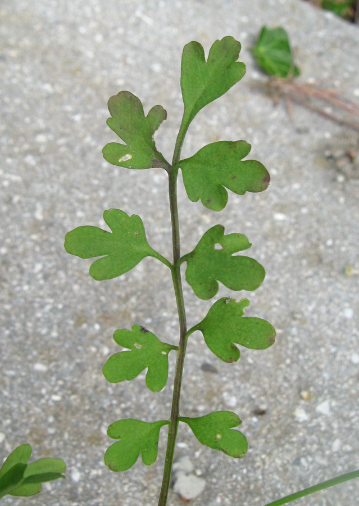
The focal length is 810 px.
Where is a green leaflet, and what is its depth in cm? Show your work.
Location: (222, 173)
Edges: (183, 179), (264, 167)
Span in pixels = sqrt((264 - 183)^2 + (179 - 167)^2) = 82 px
Actual span ≈ 1.2 cm
Distance from the camera = focal length * actual span / span in pixels = 810 * 1.2 / 82 = 11.9 cm
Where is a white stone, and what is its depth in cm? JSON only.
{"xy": [189, 485], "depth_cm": 15.9}
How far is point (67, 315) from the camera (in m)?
0.18
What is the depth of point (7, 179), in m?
0.20
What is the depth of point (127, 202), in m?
0.20
